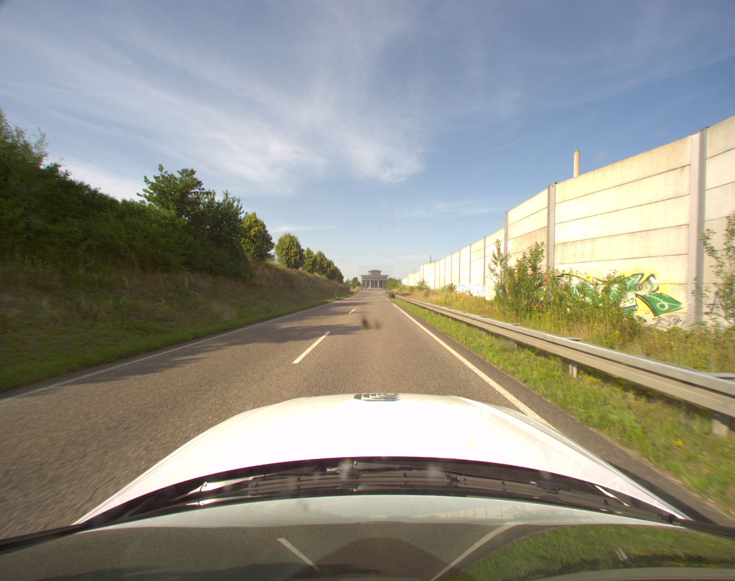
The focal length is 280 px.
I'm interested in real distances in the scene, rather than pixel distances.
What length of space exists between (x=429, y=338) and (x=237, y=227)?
20.9m

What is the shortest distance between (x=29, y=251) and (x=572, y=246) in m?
22.4

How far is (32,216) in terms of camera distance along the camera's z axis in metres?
10.6

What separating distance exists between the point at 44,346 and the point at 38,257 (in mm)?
5617

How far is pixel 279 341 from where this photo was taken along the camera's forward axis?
323 inches

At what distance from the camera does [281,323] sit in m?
12.7

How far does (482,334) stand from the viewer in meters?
8.62

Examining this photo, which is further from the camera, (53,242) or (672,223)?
(53,242)

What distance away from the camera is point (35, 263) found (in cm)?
989

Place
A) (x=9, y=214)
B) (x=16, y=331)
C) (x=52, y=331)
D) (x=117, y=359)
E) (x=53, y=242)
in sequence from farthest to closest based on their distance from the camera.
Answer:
(x=53, y=242), (x=9, y=214), (x=52, y=331), (x=16, y=331), (x=117, y=359)

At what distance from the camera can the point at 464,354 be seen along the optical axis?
6309 mm

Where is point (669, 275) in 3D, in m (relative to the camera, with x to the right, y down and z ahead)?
(10.63, -0.49, 9.86)

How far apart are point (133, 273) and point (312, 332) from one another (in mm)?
10769

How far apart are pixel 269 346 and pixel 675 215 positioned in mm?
14307

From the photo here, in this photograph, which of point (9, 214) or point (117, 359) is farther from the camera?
point (9, 214)

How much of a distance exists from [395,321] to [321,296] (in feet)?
116

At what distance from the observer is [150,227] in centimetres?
1478

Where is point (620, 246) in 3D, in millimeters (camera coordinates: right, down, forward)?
(10108, -1718, 11217)

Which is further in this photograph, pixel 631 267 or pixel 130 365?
pixel 631 267

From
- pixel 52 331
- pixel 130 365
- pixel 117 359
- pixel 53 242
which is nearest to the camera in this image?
pixel 130 365

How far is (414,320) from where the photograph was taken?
13290 mm

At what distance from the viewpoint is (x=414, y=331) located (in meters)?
9.79

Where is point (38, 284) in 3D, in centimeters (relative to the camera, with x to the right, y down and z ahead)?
(-1130, -14, 931)
